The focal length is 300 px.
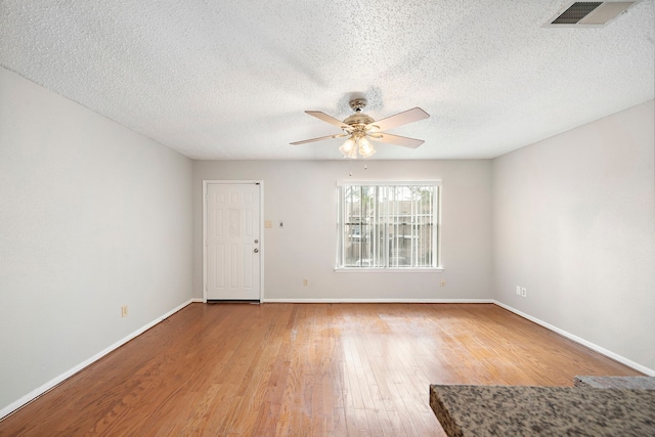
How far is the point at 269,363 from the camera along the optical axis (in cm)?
283

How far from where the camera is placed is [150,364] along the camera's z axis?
2807 millimetres

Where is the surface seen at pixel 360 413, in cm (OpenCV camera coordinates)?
(23, 136, 208)

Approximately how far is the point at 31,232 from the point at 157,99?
1416 millimetres

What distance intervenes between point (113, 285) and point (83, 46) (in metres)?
2.30

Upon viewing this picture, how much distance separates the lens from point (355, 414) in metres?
2.07

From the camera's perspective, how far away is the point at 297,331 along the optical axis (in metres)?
3.71

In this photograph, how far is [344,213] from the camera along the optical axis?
510 centimetres

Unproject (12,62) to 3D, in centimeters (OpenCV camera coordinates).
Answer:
(-211, -104, 201)

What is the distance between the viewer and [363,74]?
7.12ft

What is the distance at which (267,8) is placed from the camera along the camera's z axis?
5.01 ft

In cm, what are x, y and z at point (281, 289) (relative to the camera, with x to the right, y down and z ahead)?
(-76, 118, 502)

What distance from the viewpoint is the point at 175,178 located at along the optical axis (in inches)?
176

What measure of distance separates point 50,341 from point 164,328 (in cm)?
144

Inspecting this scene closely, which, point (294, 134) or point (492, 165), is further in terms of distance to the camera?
point (492, 165)

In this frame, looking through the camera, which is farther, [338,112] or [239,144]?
[239,144]

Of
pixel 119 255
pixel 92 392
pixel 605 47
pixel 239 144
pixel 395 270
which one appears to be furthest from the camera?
pixel 395 270

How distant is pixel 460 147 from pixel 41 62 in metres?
4.43

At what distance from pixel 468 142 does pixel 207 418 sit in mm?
4087

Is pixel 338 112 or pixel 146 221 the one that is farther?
pixel 146 221

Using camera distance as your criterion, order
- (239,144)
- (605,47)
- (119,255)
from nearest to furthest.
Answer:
(605,47) < (119,255) < (239,144)

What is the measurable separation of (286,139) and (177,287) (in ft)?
9.06

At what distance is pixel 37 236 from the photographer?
2307mm
